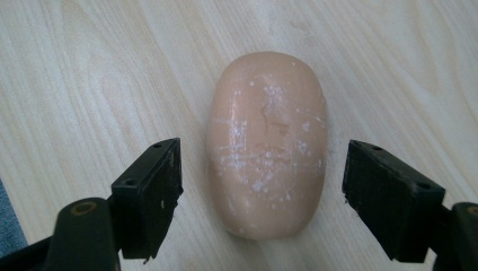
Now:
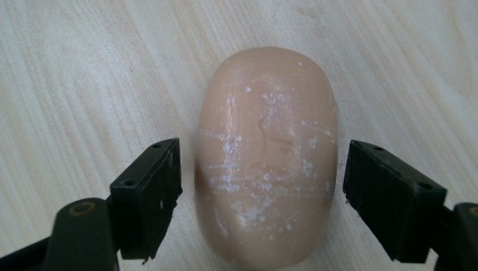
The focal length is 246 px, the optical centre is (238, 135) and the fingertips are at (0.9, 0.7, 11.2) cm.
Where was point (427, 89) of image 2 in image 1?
[401, 88]
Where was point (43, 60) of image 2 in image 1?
[75, 66]
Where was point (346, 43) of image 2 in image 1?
[331, 50]
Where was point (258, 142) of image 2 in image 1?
[261, 126]
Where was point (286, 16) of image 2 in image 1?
[281, 28]
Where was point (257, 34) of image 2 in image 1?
[257, 43]
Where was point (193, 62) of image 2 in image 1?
[203, 66]
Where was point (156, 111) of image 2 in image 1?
[171, 107]
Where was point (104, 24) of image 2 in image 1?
[127, 35]
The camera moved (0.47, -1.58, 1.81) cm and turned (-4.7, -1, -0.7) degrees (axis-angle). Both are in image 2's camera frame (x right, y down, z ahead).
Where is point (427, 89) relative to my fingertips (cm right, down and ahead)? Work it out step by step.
Match in image 1: (401, 88)
Lens distortion: small
Without the rotation = (401, 88) rotated by (4.7, 1, 0.7) degrees = (411, 68)
Shift in y = 68 − 89 = -21 px
Pixels from centre = 68 − 135 = -67 px
Depth = (focal length × move down − pixels from centre × move ahead) / shift = (246 × (-1.58) − (-67) × 1.81) / (-21) = (-388.68 − (-121.27)) / (-21) = -267.41 / (-21) = 12.7 cm
Right of the camera ≈ 9.9 cm
Down from the camera ≈ -2.4 cm
Offset = (right, down, depth) − fingertips = (9.9, -2.4, 12.7) − (0.9, 0.7, 11.2) = (9.0, -3.1, 1.5) cm
Would closing now pinch that exact spot? no
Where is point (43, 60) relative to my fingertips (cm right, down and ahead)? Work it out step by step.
Match in image 1: (75, 66)
Lens distortion: small
Without the rotation = (75, 66) rotated by (4.7, 1, 0.7) degrees = (78, 43)
Shift in x = 78 − 43 = 35 px
Pixels from centre = 78 − 238 = -160 px
Depth = (focal length × move right − pixels from centre × move ahead) / shift = (246 × 0.47 − (-160) × 1.81) / 35 = (115.62 − (-289.6)) / 35 = 405.22 / 35 = 11.6 cm
Right of the camera = (x − centre x) × depth / focal length = (43 − 238) × 11.6 / 246 = -9.2 cm
Down from the camera = (y − centre y) × depth / focal length = (60 − 135) × 11.6 / 246 = -3.5 cm
Offset = (right, down, depth) − fingertips = (-9.2, -3.5, 11.6) − (0.9, 0.7, 11.2) = (-10.1, -4.2, 0.4) cm
Would closing now pinch that exact spot? no
